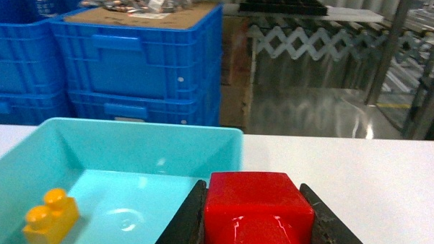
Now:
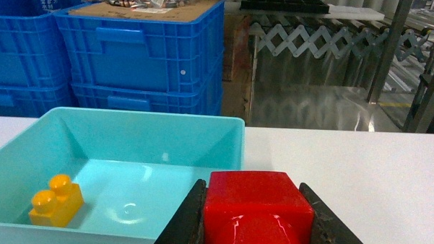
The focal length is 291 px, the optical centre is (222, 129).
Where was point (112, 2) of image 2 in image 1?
[109, 7]
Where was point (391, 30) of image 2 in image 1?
[390, 32]
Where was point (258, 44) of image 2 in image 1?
[256, 46]
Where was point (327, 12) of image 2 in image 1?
[325, 14]
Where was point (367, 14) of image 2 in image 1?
[365, 16]
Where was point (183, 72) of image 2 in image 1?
[180, 79]
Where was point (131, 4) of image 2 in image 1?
[128, 9]
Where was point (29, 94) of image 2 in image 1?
[25, 102]
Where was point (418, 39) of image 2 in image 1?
[417, 41]
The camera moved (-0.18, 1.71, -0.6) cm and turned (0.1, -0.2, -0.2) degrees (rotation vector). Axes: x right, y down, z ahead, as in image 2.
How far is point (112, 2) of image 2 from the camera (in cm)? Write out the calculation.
Match in image 1: (109, 7)
Lens distortion: small
Corrected for the turn = (109, 7) rotated by (-0.1, 0.2, 0.2) degrees = (111, 7)
Disparity in y = 7 − 2 = 5 px, too small to triangulate
Depth by eye ≈ 76.7 cm
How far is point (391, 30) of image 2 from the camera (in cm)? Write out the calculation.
Match in image 1: (390, 32)
Lens distortion: small
Corrected for the turn = (390, 32) rotated by (-0.1, 0.2, 0.2) degrees = (392, 33)
Disparity in y = 33 − 30 = 3 px, too small to triangulate
Depth by eye ≈ 120.4 cm
